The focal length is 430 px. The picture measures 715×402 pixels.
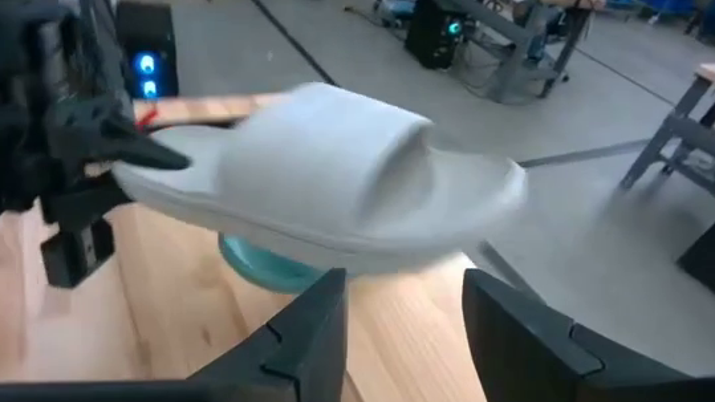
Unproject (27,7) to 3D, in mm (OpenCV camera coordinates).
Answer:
(-180, -106, 244)

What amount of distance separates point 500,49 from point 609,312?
2329 mm

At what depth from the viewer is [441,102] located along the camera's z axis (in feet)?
10.414

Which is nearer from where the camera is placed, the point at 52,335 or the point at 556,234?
the point at 52,335

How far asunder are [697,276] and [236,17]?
12.417 ft

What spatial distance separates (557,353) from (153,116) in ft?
2.887

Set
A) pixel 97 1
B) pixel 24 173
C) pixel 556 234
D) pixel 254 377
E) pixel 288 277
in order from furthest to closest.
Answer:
pixel 556 234 > pixel 97 1 > pixel 288 277 > pixel 24 173 > pixel 254 377

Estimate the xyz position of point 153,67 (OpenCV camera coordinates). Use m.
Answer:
(-0.968, -0.635, 2.095)

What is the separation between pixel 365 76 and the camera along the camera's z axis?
3.285m

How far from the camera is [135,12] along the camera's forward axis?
84.93 inches

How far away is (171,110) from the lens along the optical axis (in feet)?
2.821

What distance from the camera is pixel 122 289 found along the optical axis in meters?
0.547

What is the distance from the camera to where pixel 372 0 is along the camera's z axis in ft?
15.848

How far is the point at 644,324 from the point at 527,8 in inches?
96.37

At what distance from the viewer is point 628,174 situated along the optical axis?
9.169 feet

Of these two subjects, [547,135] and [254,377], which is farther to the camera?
[547,135]

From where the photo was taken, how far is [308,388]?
6.4cm
